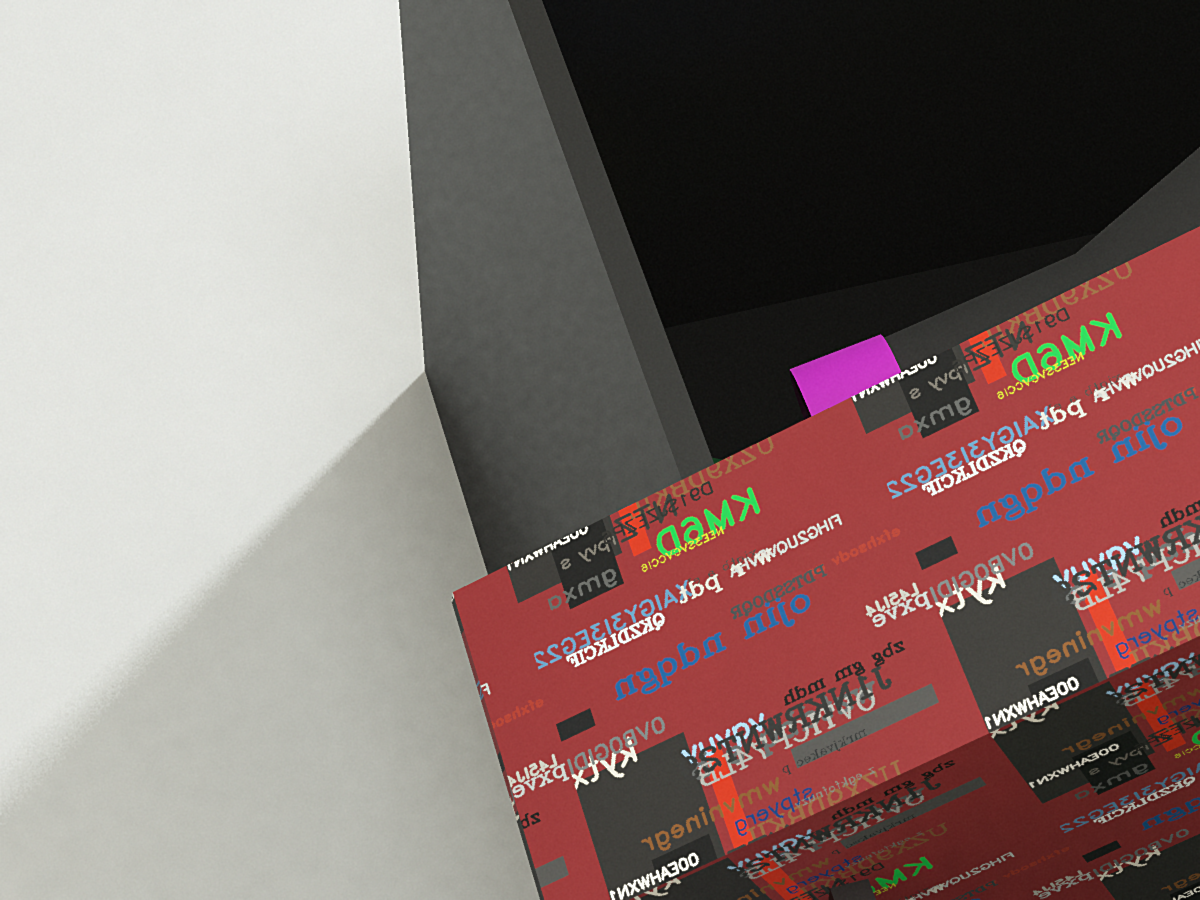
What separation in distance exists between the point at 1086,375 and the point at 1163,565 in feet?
0.098

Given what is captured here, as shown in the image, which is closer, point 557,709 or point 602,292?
point 557,709

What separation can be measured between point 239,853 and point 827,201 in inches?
7.95

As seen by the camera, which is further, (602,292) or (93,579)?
(93,579)

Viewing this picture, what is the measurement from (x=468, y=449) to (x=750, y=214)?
0.088 m

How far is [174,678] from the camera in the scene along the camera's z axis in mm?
663

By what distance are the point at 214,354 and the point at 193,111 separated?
0.078m

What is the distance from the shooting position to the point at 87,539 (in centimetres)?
68.4

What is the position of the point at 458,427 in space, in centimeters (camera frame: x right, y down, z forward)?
(-3.2, -0.5, 67.2)

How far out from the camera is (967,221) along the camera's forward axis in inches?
28.19

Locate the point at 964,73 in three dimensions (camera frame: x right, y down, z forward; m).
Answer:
(0.082, -0.084, 0.671)

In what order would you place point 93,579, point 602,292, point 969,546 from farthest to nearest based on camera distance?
point 93,579 → point 602,292 → point 969,546

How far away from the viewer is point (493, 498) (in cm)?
63.9

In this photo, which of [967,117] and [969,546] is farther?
[967,117]

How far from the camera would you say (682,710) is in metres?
0.385

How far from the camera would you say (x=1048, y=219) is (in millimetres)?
724

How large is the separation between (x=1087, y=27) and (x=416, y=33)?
16.4 cm

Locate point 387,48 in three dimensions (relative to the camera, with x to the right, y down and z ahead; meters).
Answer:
(-0.055, -0.104, 0.773)

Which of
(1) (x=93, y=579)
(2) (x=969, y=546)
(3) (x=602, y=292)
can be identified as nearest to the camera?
(2) (x=969, y=546)

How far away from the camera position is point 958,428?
388 mm

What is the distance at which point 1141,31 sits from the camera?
677 mm

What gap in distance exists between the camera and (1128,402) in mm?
380

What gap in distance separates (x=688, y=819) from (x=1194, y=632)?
2.65 inches
